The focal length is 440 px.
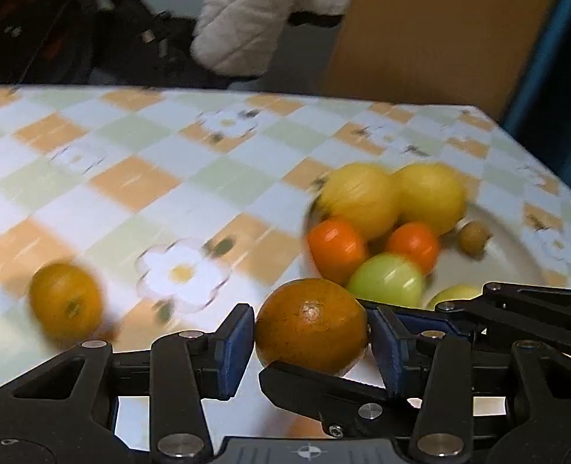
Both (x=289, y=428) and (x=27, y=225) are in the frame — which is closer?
(x=289, y=428)

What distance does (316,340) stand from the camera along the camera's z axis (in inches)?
5.83

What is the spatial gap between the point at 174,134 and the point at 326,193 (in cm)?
17.0

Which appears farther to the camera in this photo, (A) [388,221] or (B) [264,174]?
(B) [264,174]

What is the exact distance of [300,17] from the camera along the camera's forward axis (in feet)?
2.656

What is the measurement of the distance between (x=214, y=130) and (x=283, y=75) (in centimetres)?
81.9

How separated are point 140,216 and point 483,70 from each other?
0.595m

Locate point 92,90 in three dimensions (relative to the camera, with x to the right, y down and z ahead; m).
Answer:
(-0.208, -0.148, 0.423)

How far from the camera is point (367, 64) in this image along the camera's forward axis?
2.194ft

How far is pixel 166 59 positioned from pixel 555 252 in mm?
928

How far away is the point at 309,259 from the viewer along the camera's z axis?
273mm

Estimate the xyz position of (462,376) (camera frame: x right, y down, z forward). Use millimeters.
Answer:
(36, 30, 83)

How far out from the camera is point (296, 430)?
0.208 meters

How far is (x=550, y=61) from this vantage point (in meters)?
0.575

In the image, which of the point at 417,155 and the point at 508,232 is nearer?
the point at 508,232

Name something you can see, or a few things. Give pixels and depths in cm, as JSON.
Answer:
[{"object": "white plate", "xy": [498, 260], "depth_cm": 33.2}, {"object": "table", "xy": [25, 178], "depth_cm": 29.7}, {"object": "exercise bike", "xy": [48, 7], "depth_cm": 93.7}]

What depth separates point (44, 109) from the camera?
37.4cm

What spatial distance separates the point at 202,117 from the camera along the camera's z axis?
426mm
